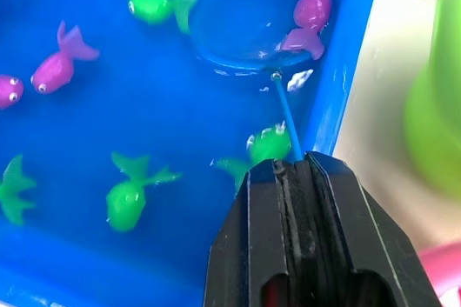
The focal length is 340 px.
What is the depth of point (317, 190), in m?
0.073
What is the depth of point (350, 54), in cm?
12.5
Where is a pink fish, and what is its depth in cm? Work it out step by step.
Location: (55, 72)
Endpoints: (31, 82), (82, 37)
Size in pixels = √((82 - 31)² + (82 - 37)²) = 68 px
Physical size ≈ 3.8 cm
Depth = focal length · physical size / size in pixels = 340 · 3.8 / 68 = 19.0 cm
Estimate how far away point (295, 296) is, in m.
0.061
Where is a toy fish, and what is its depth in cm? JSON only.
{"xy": [126, 196], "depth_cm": 15.2}
